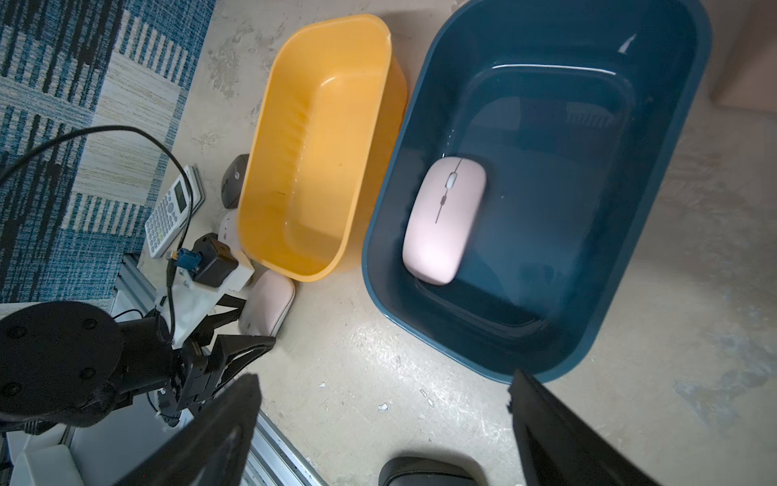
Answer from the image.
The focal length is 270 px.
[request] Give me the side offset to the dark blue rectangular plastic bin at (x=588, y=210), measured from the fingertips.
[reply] 16 cm to the right
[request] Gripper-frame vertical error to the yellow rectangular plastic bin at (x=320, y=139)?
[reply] 4 cm up
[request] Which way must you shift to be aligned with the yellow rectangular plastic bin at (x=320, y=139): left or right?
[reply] left
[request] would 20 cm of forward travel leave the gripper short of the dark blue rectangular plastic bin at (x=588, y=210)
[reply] no
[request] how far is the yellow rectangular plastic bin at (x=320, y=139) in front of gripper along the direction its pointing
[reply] 31 cm
